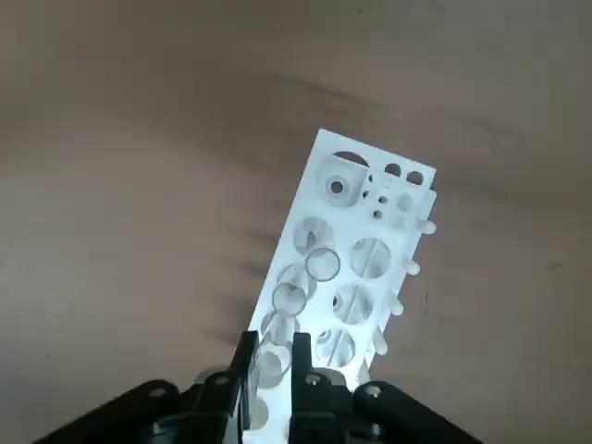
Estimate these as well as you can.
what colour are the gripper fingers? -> black
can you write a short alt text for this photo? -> a robot gripper reaches over a lab rack holding a few clear tubes on a plain brownish surface.
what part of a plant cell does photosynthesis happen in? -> the chloroplasts
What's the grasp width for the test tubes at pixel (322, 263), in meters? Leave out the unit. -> 0.017
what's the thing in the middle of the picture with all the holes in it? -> it's a rack for holding test tubes.
